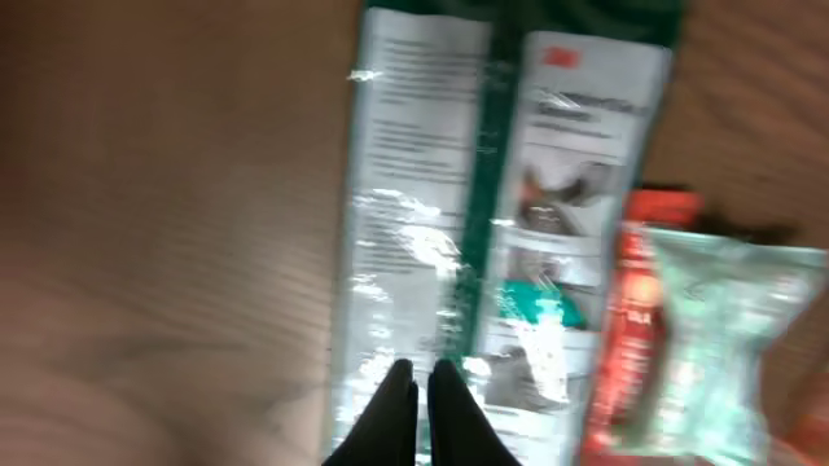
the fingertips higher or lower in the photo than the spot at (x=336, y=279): lower
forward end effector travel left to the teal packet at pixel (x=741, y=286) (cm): 10.9
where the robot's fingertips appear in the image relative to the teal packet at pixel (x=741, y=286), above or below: below
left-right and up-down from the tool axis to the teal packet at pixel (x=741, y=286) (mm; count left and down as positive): -166, 46
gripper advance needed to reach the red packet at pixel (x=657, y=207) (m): 0.120
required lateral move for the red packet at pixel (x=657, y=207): right
